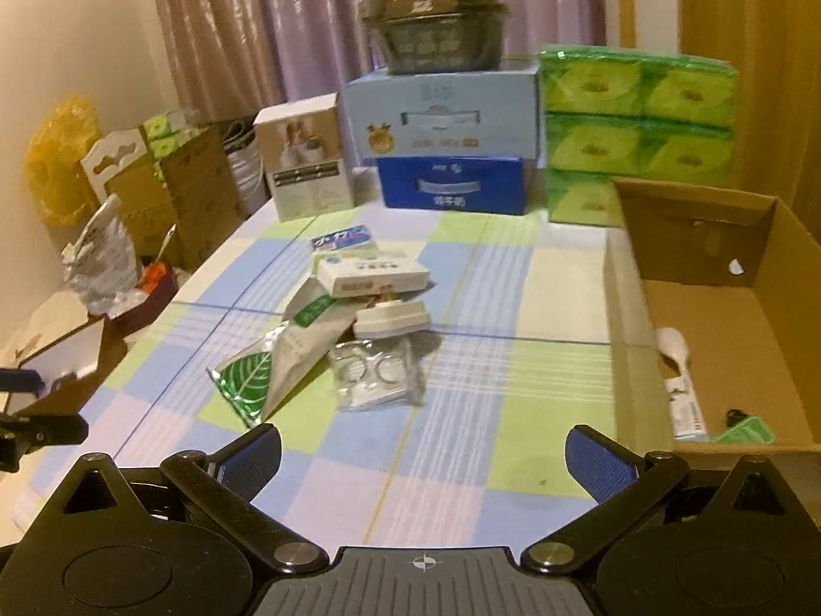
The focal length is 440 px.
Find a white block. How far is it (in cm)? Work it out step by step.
Pixel: (393, 318)
Opposite edges: (352, 325), (429, 313)
Apparent span = √((429 − 352)² + (325 − 313)²) = 78 px
Actual span ≈ 7.7 cm
Depth = focal length × actual span / apparent span = 440 × 7.7 / 78 = 43.4 cm
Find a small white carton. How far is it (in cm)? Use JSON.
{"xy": [370, 275], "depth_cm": 45.9}
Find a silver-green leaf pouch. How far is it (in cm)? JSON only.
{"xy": [268, 364], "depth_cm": 39.6}
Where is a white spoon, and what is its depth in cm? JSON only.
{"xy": [674, 346], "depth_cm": 36.1}
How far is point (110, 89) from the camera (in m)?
1.32
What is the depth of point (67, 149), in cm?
105.4
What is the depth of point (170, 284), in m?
1.08
